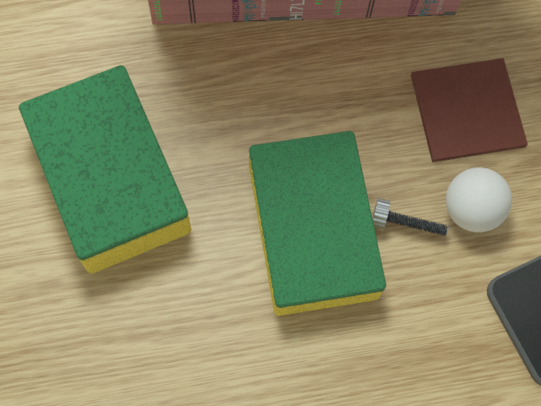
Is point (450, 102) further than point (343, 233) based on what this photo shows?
Yes

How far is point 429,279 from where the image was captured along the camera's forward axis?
573mm

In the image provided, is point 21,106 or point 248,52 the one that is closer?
point 21,106

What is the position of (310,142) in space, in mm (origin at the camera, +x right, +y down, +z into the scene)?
(25, -37, 566)

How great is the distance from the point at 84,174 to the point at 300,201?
0.425 feet

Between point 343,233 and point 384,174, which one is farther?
point 384,174

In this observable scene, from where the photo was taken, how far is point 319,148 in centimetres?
56.5

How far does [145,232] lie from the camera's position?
1.763 ft

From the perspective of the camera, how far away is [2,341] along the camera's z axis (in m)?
0.555

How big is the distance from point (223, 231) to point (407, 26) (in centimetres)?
19.0

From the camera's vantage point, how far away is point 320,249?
545mm

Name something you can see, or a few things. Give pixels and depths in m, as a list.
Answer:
- sponge (105,169): 0.548 m
- ball (478,200): 0.549 m

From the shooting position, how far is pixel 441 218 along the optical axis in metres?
0.585

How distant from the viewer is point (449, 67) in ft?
2.010

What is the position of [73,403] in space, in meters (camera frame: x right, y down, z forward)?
(-0.116, 0.118, 0.544)

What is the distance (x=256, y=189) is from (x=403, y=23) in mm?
167

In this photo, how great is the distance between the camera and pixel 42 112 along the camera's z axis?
0.558 m

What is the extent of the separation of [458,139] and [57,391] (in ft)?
0.969
